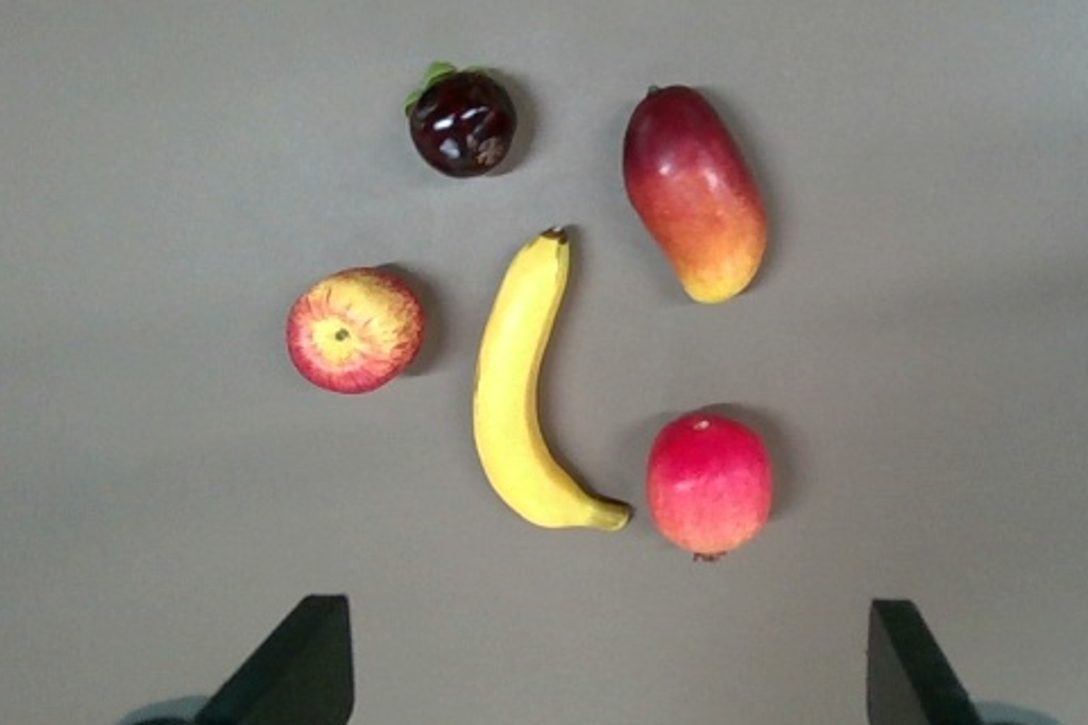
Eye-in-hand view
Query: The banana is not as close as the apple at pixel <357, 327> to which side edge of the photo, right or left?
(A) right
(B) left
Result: (B)
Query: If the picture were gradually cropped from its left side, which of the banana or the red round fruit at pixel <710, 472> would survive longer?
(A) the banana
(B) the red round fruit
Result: (B)
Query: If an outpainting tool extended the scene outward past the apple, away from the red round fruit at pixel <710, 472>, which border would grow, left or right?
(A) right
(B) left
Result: (B)
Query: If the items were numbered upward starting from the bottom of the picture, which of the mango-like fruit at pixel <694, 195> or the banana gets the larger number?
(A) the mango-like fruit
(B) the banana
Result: (A)
